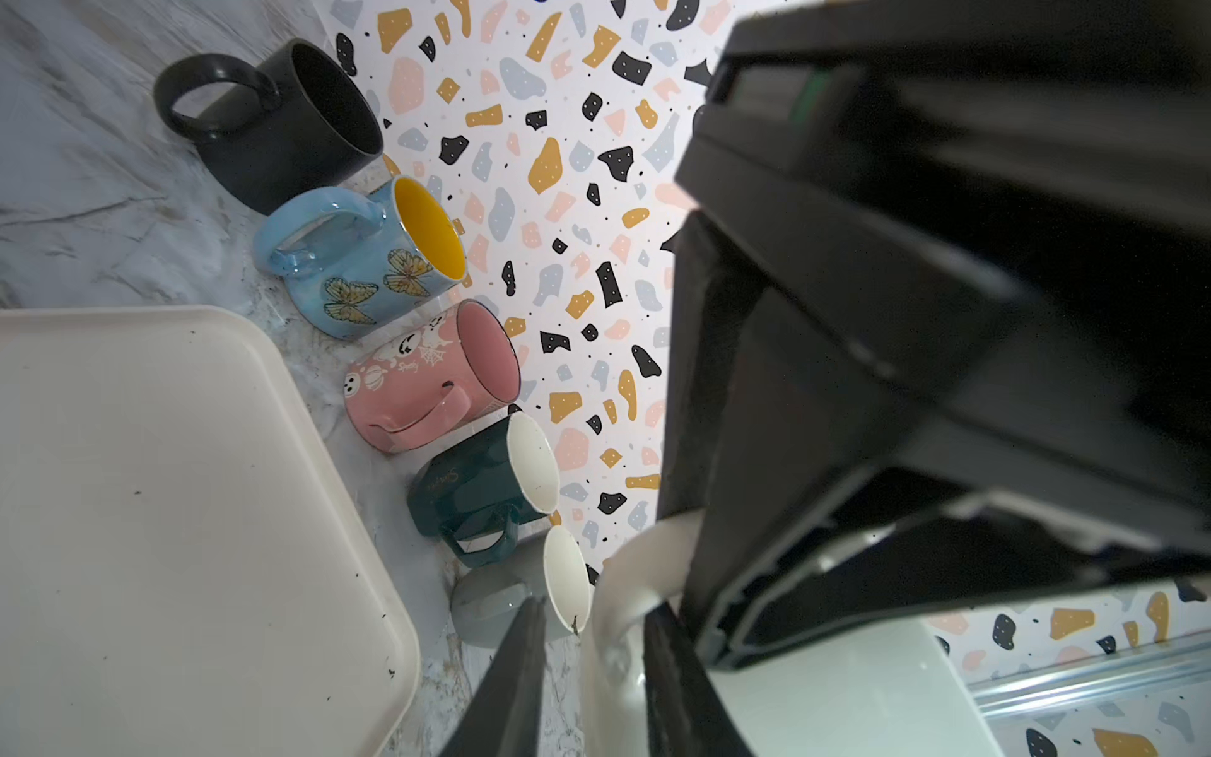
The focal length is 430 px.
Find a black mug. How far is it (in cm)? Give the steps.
Location: (287, 135)
Endpoints: (208, 167), (332, 60)
Span in the image = sqrt((332 - 208)^2 + (167 - 60)^2) = 164 px
Real span ≈ 11.8 cm
Depth = focal length * real span / span in the image = 430 * 11.8 / 164 = 30.9 cm
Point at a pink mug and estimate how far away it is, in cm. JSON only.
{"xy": [443, 374], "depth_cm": 31.1}
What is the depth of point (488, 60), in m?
0.530
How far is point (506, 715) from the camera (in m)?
0.062
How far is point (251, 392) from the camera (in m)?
0.272
